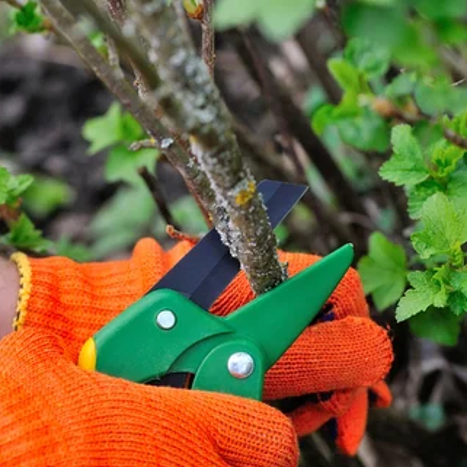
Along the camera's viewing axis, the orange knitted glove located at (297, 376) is 54.8 centimetres out.
